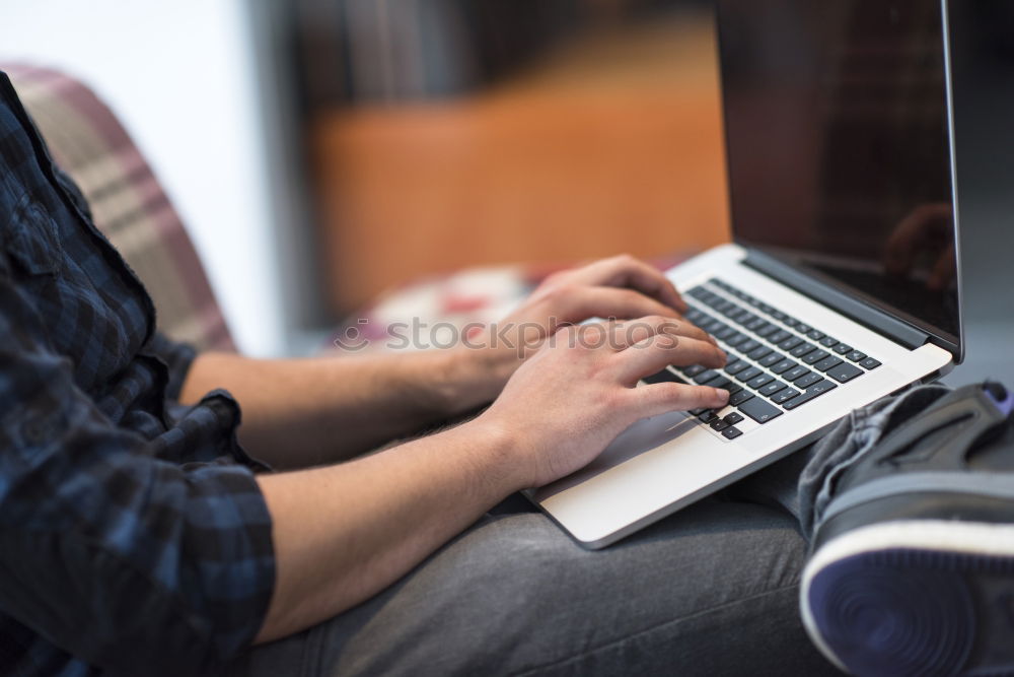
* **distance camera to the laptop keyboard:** 101.9 cm.
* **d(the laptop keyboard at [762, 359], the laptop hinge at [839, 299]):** 8.2 cm.
